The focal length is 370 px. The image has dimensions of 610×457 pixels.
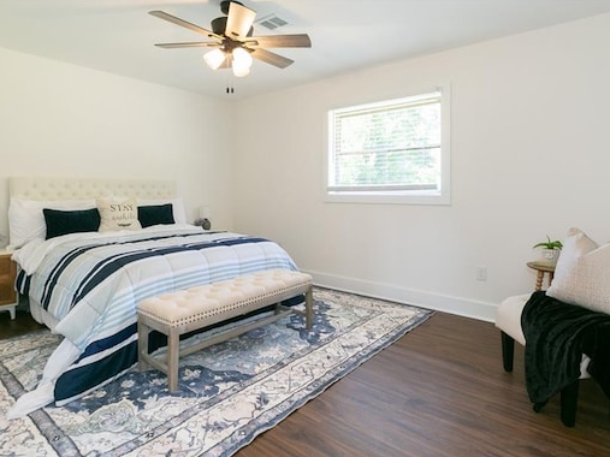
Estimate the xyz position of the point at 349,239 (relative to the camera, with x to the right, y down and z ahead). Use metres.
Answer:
(0.53, 0.13, 4.31)

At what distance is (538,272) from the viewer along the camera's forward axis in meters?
2.77

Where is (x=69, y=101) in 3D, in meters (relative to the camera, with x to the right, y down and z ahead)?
(-2.48, -1.34, 4.07)

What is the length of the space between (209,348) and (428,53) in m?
3.27

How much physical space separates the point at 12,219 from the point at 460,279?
4.24 meters

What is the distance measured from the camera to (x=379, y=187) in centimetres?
406

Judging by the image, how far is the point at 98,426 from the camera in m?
1.86

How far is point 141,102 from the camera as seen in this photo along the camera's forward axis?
4.62 metres

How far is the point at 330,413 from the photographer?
1970 mm

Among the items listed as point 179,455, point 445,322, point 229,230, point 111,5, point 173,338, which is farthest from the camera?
point 229,230

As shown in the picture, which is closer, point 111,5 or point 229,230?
point 111,5

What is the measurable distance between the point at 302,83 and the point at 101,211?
8.80 ft

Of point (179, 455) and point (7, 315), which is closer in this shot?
point (179, 455)

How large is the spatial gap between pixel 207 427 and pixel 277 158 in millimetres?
3690

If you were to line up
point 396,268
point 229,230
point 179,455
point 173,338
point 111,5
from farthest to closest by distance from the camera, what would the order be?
point 229,230 > point 396,268 > point 111,5 > point 173,338 > point 179,455

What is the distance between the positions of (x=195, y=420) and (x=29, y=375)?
124cm

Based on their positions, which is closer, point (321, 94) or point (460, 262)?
point (460, 262)

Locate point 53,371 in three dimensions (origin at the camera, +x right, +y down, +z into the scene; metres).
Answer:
(-1.47, 0.84, 2.26)

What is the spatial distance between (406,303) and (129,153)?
3.65 meters

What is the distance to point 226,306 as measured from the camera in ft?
7.87

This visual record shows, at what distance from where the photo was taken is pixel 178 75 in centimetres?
436

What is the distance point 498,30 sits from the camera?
117 inches

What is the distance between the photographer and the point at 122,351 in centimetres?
233
